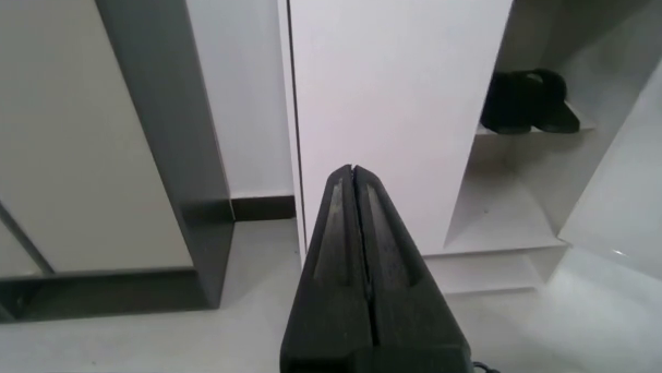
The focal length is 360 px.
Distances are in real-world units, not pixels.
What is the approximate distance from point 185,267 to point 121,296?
185mm

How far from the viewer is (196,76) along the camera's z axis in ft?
2.018

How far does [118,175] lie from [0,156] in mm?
139

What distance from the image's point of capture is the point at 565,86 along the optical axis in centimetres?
57.2

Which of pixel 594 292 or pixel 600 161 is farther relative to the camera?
pixel 594 292

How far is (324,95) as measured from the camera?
0.416m

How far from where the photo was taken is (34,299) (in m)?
0.651

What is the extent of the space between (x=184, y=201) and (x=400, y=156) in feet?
1.077

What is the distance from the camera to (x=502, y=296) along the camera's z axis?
2.260 feet

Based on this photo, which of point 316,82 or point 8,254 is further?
point 8,254

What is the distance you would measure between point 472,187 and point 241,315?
51.8cm

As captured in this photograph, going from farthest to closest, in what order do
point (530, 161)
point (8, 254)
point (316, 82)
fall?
point (530, 161), point (8, 254), point (316, 82)

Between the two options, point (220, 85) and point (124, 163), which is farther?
point (220, 85)

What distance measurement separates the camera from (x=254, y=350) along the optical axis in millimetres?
604

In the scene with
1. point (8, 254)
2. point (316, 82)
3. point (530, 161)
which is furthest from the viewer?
point (530, 161)

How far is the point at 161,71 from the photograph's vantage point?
18.64 inches

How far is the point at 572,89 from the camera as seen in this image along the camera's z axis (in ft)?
1.907

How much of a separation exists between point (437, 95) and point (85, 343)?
0.707 m

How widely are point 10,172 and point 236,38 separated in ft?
1.261

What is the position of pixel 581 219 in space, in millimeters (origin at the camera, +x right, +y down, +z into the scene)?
(406, 54, 577)

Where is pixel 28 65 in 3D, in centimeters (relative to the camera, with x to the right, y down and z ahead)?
(-32.8, -13.1, 37.9)

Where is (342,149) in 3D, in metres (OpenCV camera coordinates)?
(0.015, -0.047, 0.464)

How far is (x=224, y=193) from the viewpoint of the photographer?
766 mm
